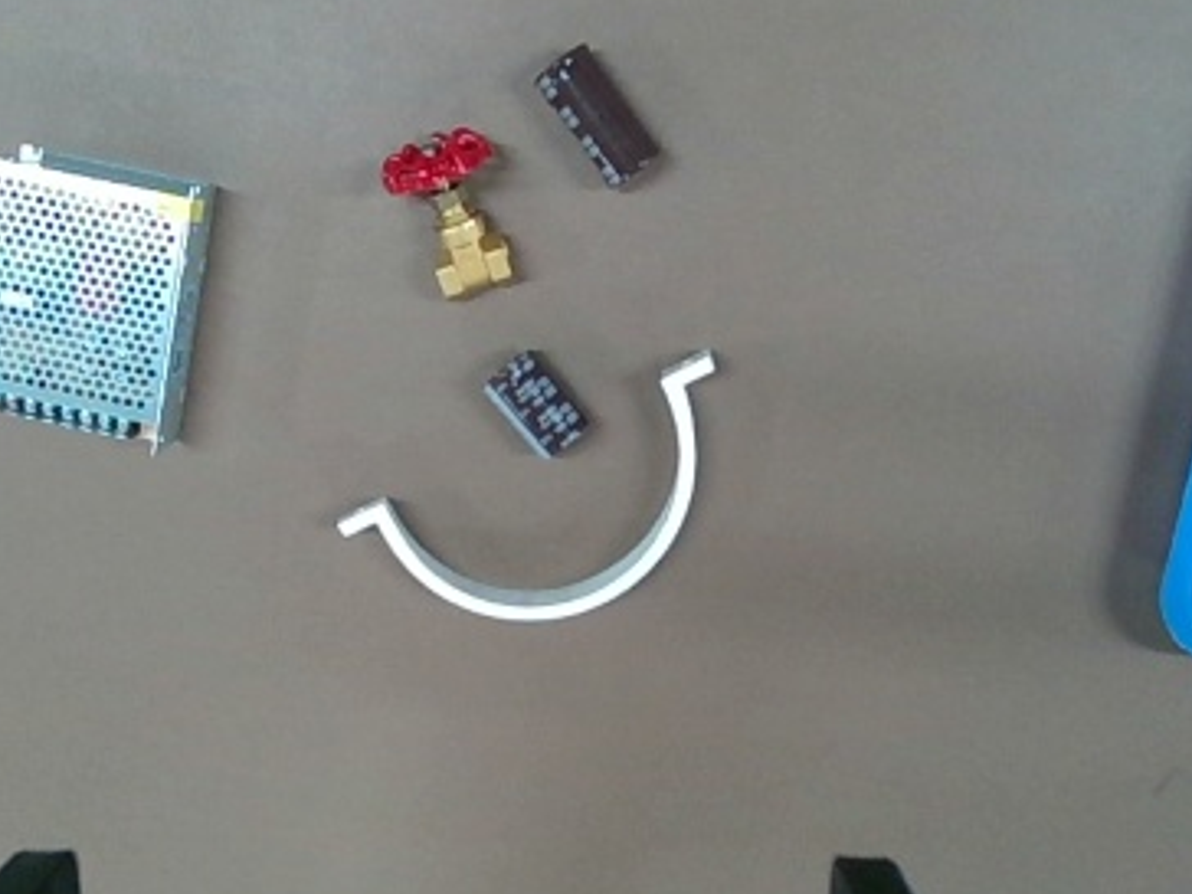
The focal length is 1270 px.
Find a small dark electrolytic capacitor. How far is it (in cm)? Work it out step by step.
Location: (577, 86)
Edge pixels: (557, 59), (639, 173)
Size in the image = √((639 − 557)² + (173 − 59)²) = 140 px
Real size ≈ 6.3 cm
Depth = focal length × real size / size in the image = 1270 × 6.3 / 140 = 57.1 cm
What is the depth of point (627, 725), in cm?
66.1
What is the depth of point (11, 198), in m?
0.587
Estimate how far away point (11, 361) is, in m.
0.605
